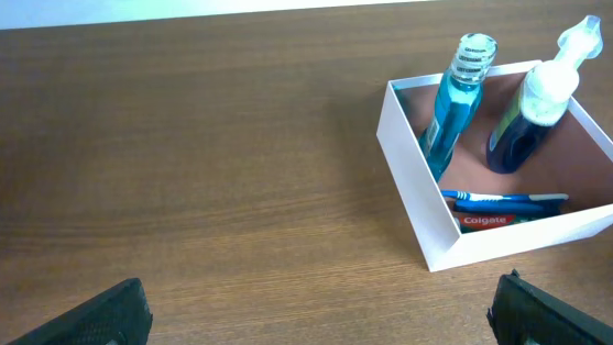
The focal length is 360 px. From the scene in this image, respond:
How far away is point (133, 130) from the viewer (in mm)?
483

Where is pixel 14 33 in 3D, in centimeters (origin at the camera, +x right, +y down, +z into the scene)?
(-48.3, -23.1, 61.1)

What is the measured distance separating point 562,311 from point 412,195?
31.2 cm

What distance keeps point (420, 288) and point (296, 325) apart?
5.08 inches

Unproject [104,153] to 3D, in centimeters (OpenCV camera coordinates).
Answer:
(-25.6, -2.4, 46.2)

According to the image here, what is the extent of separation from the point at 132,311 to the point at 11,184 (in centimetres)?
46.6

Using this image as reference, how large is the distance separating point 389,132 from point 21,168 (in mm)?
450

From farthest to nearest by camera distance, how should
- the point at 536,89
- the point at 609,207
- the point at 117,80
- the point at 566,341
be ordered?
the point at 117,80 > the point at 536,89 > the point at 609,207 > the point at 566,341

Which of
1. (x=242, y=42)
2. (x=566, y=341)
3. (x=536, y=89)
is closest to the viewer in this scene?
(x=566, y=341)

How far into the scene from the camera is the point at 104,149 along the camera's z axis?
466 millimetres

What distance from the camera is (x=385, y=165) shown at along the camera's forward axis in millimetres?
440

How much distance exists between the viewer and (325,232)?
39.2cm

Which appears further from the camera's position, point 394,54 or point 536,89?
point 394,54

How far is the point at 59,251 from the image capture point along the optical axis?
389 millimetres

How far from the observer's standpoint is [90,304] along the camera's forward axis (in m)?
0.080

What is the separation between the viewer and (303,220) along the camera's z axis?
401mm

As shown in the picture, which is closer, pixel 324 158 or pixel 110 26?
pixel 324 158

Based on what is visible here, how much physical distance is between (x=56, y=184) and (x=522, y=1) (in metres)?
0.806

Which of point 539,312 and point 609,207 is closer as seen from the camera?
point 539,312

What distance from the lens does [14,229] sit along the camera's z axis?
0.406 metres

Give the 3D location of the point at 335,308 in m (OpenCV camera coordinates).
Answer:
(0.028, 0.132, 0.347)

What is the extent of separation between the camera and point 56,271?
37.7cm

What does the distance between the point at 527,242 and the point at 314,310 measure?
0.717 feet
